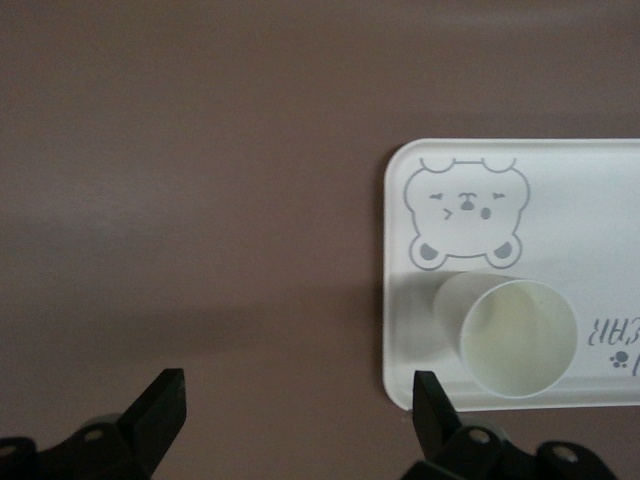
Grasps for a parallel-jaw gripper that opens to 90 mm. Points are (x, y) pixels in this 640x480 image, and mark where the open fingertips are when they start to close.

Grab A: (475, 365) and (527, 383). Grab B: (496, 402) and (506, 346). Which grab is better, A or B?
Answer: B

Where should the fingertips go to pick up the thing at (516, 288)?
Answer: [[468, 380], [539, 272]]

